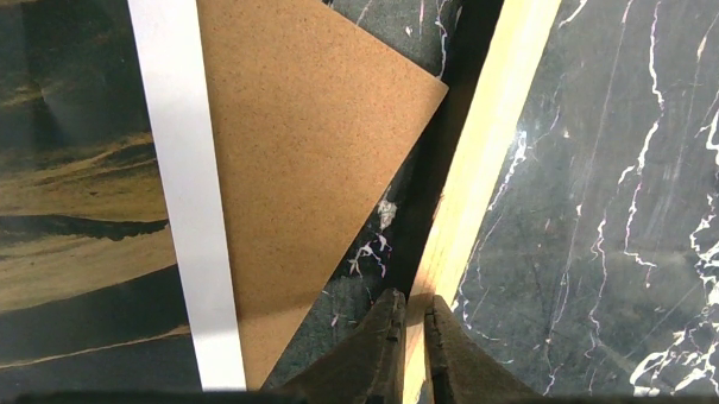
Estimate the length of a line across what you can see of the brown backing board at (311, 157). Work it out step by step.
Actual span ≈ 4.9 cm
Opposite edges: (219, 169), (411, 145)
Span in the image = √((411 - 219)² + (169 - 145)²) = 193 px
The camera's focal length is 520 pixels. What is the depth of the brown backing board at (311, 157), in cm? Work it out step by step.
Distance from the camera = focal length × actual span / span in the image = 520 × 4.9 / 193 = 13.2 cm
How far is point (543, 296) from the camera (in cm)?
19.4
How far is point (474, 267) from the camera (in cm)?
17.5
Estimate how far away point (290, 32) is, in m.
0.11
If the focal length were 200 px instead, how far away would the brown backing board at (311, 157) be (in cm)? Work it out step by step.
Distance from the camera = focal length × actual span / span in the image = 200 × 4.9 / 193 = 5.1 cm
